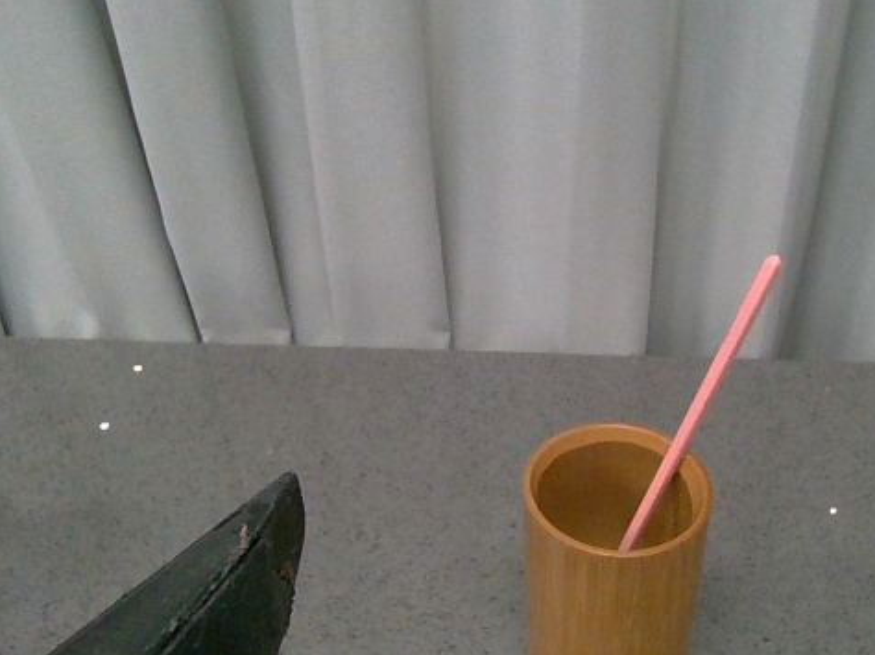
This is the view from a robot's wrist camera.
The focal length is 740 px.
To aim directly at the cup, the end effector must shift, in its own camera frame, down.
The cup has a depth from the camera of 30 centimeters.
For alignment with the cup, the direction of travel is right.
